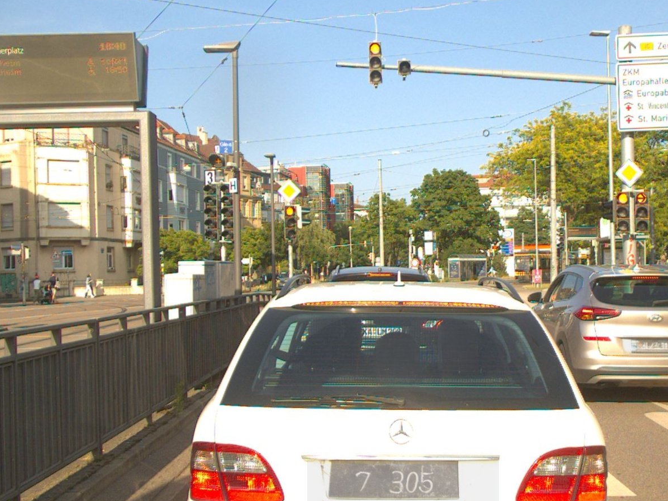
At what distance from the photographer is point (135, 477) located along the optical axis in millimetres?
6335

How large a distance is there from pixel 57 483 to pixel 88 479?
0.81 feet

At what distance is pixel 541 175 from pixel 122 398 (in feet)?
214

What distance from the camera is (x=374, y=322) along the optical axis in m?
3.71

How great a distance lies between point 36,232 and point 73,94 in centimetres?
7016

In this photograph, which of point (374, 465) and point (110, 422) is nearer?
point (374, 465)

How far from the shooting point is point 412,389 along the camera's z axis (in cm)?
330

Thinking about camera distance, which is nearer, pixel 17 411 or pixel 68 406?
pixel 17 411

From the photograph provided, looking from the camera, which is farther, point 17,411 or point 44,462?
point 44,462

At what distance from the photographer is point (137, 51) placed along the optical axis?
28.1ft

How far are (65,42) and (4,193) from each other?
7238 cm

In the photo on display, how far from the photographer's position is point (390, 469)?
3.31 m

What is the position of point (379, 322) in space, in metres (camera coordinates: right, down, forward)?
(0.18, 0.26, 3.52)

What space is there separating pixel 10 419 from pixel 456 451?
2745mm

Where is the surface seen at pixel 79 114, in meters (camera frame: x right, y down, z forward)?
(-2.33, -1.19, 8.61)

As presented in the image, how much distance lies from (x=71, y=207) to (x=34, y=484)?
73582 millimetres

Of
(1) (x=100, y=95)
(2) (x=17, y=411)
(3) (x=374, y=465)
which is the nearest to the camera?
(3) (x=374, y=465)

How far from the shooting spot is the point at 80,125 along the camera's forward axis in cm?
868

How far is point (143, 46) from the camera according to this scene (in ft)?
29.0

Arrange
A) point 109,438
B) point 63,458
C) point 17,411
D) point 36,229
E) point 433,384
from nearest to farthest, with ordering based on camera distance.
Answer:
point 433,384, point 17,411, point 63,458, point 109,438, point 36,229

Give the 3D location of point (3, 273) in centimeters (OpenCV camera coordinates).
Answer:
(-2695, 180, 7671)

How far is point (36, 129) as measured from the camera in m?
8.68

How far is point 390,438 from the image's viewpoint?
3234mm
